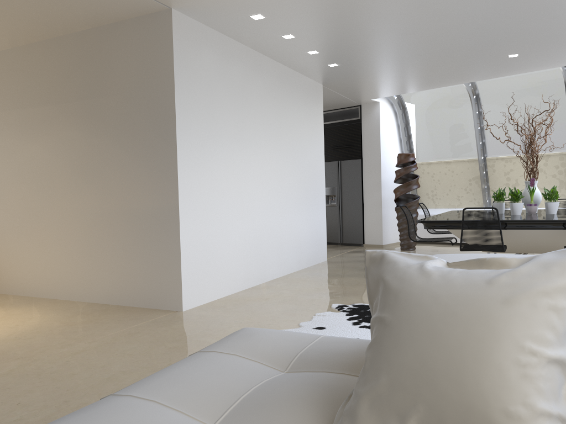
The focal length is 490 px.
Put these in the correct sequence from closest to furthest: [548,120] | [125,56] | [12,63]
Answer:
[125,56] < [12,63] < [548,120]

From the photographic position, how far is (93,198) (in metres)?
5.21

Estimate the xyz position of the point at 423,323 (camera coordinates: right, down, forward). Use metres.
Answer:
(0.31, 0.25, 1.10)

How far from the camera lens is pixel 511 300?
3.38 feet

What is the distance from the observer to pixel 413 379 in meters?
1.05

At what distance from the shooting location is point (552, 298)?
3.35 ft

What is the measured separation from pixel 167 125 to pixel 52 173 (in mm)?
1681

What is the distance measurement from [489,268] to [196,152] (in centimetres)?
408

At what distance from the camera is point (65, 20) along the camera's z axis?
487 cm

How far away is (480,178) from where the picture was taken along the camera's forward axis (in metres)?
9.52

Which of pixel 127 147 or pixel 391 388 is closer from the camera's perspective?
pixel 391 388

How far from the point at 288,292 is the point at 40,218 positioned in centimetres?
296

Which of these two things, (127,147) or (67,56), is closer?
(127,147)

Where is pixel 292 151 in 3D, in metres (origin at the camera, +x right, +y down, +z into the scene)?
(0.13, -0.86, 6.98)

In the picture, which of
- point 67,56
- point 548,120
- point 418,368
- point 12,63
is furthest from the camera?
point 548,120

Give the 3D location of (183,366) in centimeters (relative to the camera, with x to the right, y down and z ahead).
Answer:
(-36, 55, 175)

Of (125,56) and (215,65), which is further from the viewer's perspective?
(215,65)

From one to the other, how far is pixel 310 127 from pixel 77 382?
5.47 meters

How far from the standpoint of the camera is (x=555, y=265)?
1.06m

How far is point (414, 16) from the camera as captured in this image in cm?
506

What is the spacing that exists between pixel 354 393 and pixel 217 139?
438cm

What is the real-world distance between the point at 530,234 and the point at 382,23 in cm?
287

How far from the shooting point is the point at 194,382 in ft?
5.24
